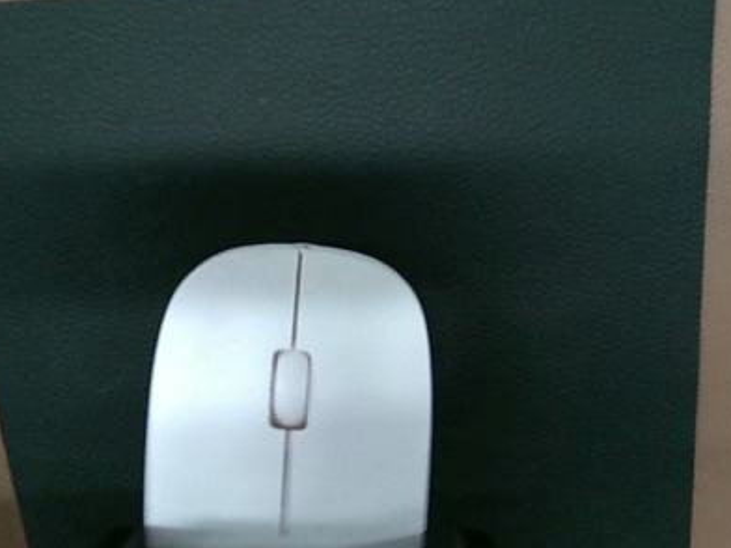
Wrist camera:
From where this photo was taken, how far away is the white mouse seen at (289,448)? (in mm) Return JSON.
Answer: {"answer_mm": 144}
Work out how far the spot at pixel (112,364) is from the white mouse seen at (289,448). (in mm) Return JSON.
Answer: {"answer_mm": 46}
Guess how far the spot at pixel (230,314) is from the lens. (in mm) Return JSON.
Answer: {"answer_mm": 144}
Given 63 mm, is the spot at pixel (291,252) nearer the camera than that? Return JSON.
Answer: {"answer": false}
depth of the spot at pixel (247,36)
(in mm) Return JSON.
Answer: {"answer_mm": 145}
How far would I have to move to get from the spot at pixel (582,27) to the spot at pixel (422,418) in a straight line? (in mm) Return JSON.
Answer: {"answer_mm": 87}
